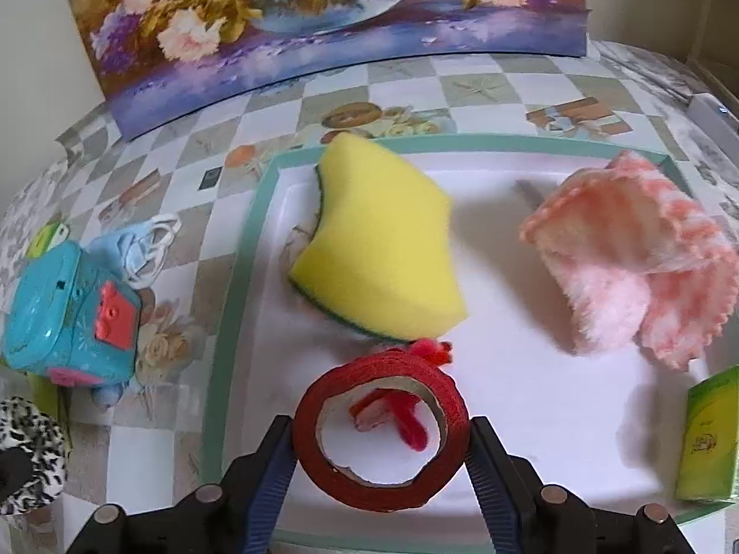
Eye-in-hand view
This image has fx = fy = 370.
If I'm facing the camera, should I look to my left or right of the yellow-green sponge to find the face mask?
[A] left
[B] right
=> B
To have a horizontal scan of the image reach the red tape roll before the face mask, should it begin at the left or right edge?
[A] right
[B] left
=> A
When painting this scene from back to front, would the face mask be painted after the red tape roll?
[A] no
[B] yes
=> A
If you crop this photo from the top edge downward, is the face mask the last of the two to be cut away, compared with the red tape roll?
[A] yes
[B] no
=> B
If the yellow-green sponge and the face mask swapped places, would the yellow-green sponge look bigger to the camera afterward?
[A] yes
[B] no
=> B
